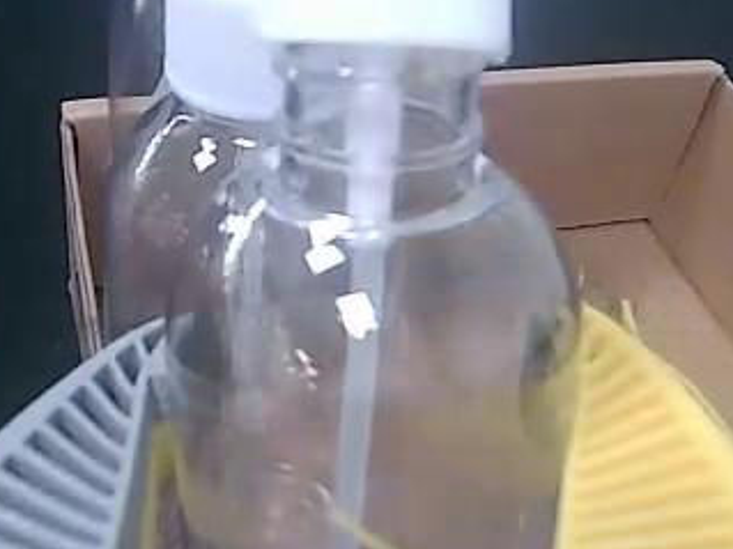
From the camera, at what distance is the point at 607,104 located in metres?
0.24

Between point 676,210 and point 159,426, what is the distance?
0.601ft

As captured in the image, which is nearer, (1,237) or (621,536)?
(621,536)

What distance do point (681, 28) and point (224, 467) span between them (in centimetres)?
27.1

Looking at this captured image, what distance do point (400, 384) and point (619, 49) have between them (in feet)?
0.81

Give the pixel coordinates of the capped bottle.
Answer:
(361, 370)

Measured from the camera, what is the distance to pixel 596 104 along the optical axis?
237mm

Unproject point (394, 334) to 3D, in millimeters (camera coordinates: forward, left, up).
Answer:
(97, -3, -5)

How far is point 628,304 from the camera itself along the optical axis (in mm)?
252

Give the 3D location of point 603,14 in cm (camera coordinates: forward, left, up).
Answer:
(32.9, -7.6, 8.3)

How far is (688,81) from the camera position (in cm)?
23.8

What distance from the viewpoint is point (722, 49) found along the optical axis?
0.33m

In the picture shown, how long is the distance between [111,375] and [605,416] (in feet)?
0.17

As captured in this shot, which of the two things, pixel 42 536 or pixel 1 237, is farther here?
pixel 1 237

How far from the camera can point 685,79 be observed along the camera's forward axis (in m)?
0.24

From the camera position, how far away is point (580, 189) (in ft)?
0.84

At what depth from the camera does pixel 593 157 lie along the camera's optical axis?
249 mm
